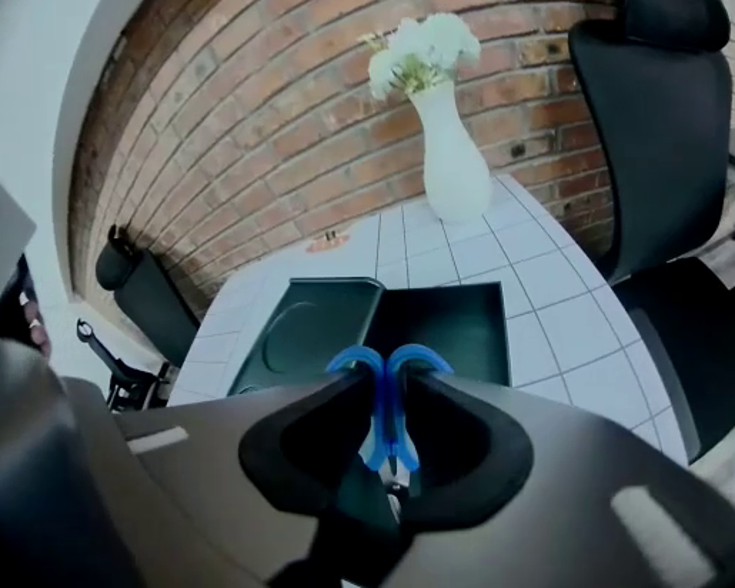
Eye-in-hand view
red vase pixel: no red vase in this image
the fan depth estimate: can't see any fan
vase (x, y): (x=445, y=144)
